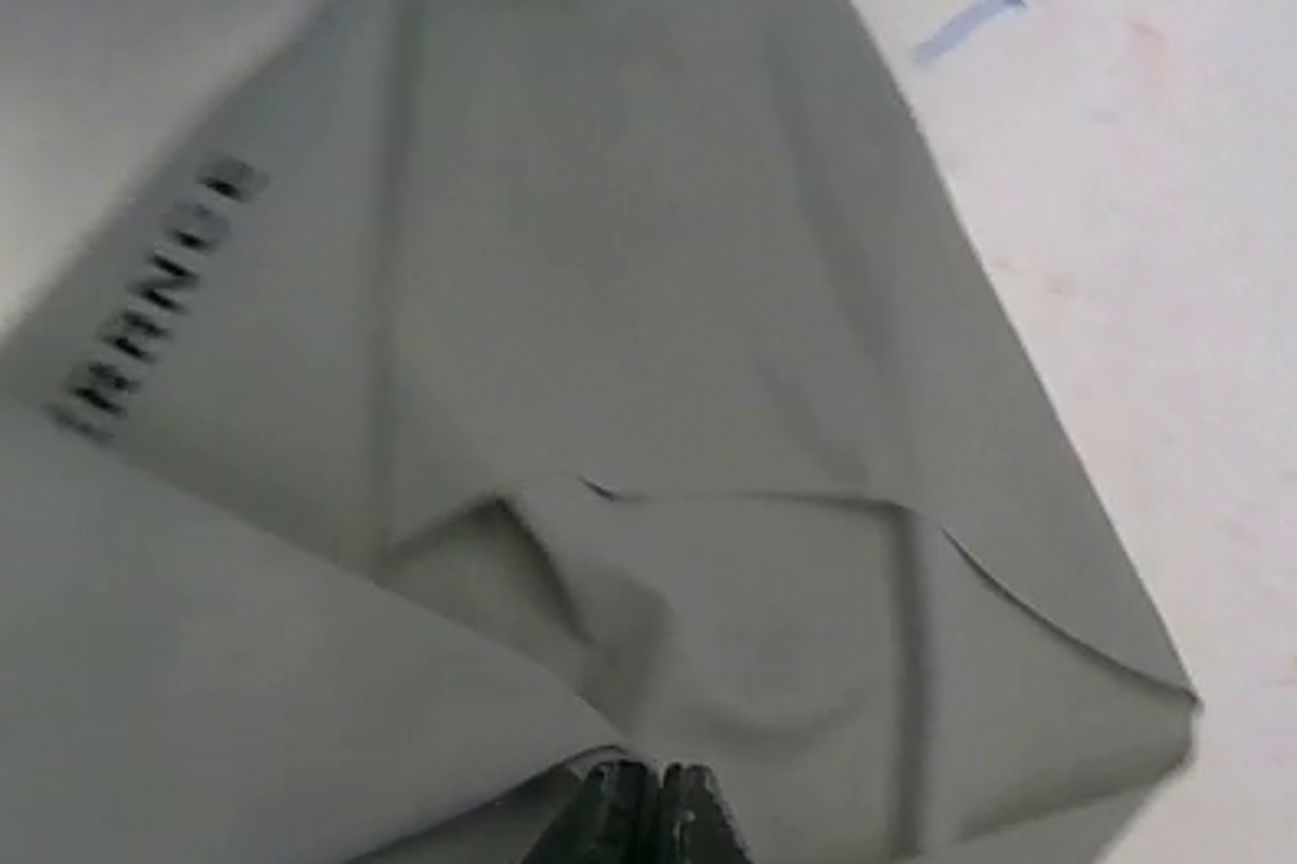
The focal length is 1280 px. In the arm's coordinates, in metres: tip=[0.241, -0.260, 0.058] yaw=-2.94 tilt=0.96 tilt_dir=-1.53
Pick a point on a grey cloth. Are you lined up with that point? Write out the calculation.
Grey cloth: pixel (543, 399)
Going straight down, the gripper lands at: (602, 767)
Gap right in the image ~ -0.010 m
Gap up in the image ~ 0.055 m
Image right, in the arm's axes = (cos(yaw), sin(yaw)) = (cos(-2.94), sin(-2.94)) = (-0.980, -0.200)
Image up, in the arm's axes = (-sin(yaw), cos(yaw)) = (0.200, -0.980)
Move = gap right * image right + gap up * image up = -0.010 * (-0.980, -0.200) + 0.055 * (0.200, -0.980) = (0.021, -0.052) m
Goal = tip + move = (0.241, -0.260) + (0.021, -0.052) = (0.262, -0.312) m
Distance to move = sqrt(0.021**2 + (-0.052)**2) = 0.056 m
Lined up (within 0.02 m)? 0.056 >= 0.02, so no
